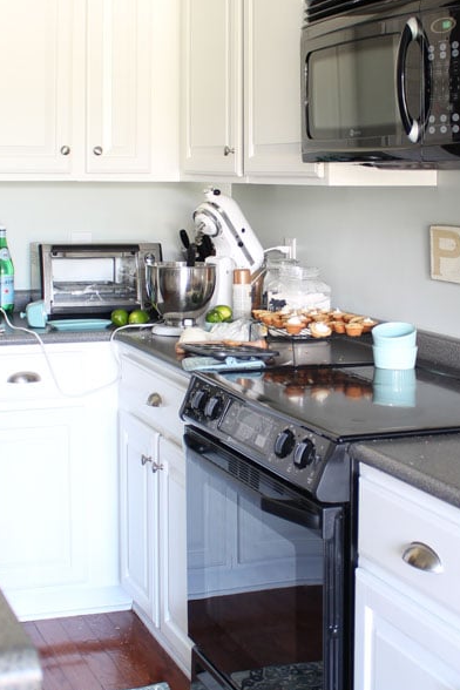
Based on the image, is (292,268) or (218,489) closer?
(218,489)

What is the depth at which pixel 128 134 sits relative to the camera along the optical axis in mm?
4159

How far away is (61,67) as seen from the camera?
4.05 metres

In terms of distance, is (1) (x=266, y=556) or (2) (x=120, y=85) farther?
(2) (x=120, y=85)

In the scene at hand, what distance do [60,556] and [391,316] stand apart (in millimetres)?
1338

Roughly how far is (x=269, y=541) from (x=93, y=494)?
1567 millimetres

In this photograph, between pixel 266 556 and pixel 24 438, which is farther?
pixel 24 438

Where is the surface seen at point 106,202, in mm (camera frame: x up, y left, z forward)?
(502, 437, 4488)

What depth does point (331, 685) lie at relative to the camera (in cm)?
228

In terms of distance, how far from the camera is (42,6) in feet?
13.2

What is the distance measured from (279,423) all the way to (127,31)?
2.09 metres

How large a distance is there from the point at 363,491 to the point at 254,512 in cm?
40

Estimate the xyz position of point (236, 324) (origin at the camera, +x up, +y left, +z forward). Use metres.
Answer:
(0.06, -0.02, 3.54)

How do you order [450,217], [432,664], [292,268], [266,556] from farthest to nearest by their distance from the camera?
[292,268] → [450,217] → [266,556] → [432,664]

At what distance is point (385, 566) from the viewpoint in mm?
2141

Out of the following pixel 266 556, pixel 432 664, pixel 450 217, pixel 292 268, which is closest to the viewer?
pixel 432 664

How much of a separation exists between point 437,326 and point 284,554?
967 millimetres

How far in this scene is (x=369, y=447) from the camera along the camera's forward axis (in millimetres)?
2176

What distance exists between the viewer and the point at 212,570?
2880 mm

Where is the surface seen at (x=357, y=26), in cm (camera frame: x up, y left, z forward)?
(70, -28, 282)

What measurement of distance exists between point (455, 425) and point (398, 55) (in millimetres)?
797

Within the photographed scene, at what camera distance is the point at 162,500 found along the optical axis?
11.4ft

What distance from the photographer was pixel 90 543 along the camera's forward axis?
3.98 meters
